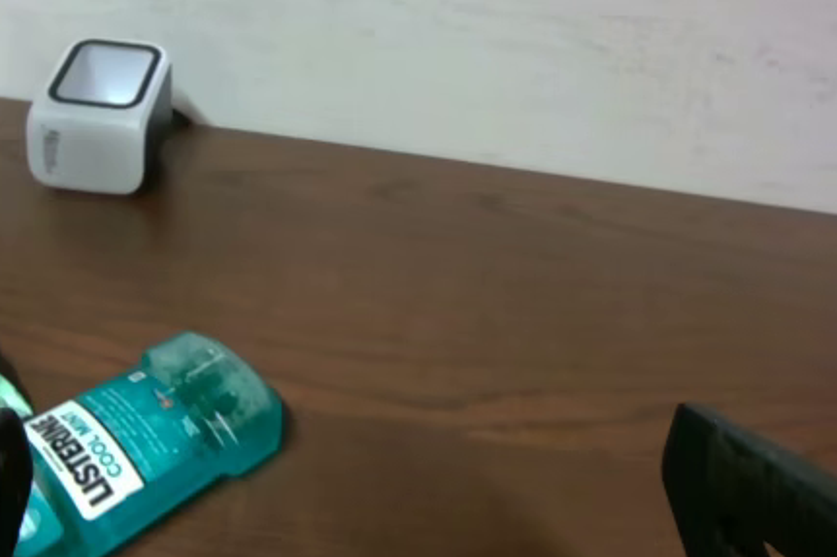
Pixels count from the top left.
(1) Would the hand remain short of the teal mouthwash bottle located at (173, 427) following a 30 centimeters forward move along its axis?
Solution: no
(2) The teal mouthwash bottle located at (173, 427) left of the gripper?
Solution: yes
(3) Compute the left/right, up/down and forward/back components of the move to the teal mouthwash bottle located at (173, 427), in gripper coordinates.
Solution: 6.9 centimeters to the left, 11.0 centimeters down and 13.4 centimeters forward
